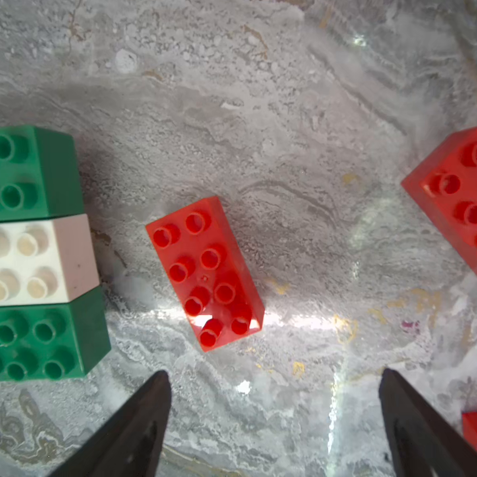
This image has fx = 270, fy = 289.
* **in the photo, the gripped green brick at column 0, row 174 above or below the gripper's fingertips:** above
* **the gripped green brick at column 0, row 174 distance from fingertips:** 5 inches
